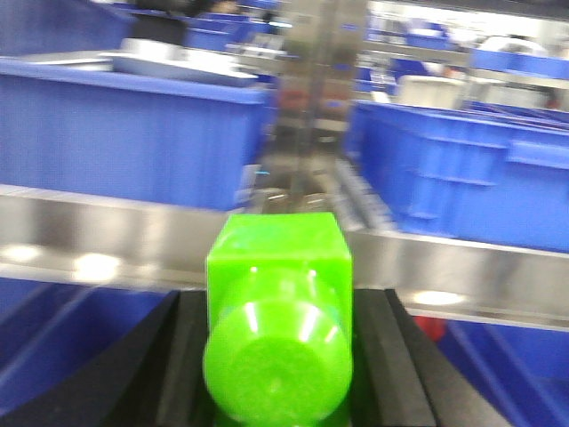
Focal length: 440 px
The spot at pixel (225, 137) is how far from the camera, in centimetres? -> 52.6 centimetres.
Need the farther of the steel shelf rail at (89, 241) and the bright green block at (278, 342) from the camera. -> The steel shelf rail.
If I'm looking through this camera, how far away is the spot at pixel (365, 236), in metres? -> 0.531 metres.
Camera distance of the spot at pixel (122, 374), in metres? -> 0.076 metres.
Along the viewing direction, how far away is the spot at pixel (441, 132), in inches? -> 21.5 inches.
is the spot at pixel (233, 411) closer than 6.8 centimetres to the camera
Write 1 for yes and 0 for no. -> 0
